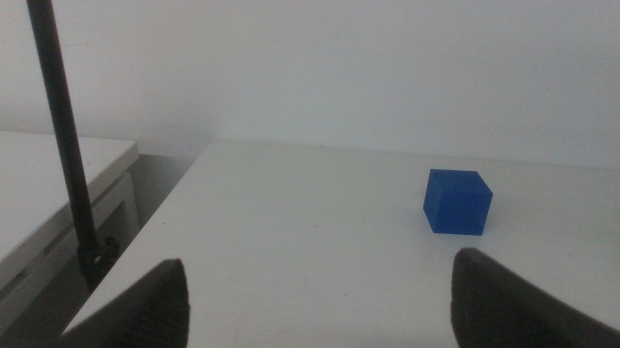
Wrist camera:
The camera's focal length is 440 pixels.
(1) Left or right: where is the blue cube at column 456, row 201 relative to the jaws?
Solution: right
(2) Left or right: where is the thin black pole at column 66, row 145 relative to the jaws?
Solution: left
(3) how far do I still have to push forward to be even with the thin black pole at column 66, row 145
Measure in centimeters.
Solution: 32.1 cm
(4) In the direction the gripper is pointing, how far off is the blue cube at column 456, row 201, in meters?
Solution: 0.304 m
